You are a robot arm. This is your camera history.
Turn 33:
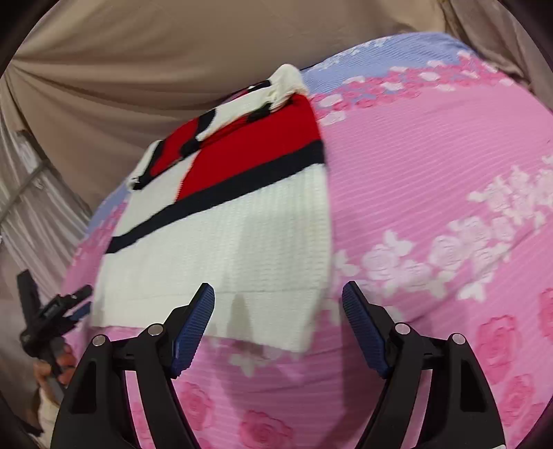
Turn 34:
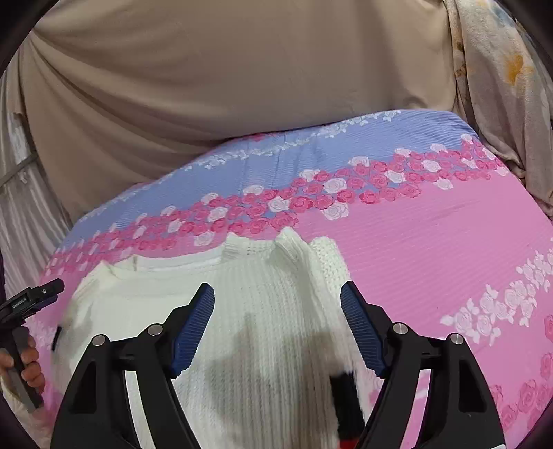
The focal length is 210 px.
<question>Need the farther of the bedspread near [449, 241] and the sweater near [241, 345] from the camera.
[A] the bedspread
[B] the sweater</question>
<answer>A</answer>
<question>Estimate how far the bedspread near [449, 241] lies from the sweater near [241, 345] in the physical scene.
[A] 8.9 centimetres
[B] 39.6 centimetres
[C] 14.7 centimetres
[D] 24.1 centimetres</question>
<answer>D</answer>
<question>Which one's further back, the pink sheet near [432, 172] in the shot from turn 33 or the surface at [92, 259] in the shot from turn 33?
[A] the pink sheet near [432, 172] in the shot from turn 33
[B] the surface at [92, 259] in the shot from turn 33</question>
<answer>B</answer>
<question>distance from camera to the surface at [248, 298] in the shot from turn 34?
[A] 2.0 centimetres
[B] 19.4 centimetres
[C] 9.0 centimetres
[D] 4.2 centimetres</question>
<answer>B</answer>
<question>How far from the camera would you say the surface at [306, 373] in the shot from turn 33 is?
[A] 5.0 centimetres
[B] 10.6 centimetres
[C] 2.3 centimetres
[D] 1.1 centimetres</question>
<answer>B</answer>
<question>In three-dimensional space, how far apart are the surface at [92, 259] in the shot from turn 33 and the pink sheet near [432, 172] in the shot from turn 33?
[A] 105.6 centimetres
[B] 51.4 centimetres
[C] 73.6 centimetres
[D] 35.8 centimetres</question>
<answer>C</answer>
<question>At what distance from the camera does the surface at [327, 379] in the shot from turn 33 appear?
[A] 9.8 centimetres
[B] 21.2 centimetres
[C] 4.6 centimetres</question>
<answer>A</answer>
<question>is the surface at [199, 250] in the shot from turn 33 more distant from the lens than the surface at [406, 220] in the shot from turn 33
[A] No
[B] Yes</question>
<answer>B</answer>
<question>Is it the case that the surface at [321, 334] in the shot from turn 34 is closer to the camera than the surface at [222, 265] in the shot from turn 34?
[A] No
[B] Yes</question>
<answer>B</answer>
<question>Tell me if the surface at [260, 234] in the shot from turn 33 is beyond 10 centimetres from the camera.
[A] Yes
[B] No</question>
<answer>A</answer>
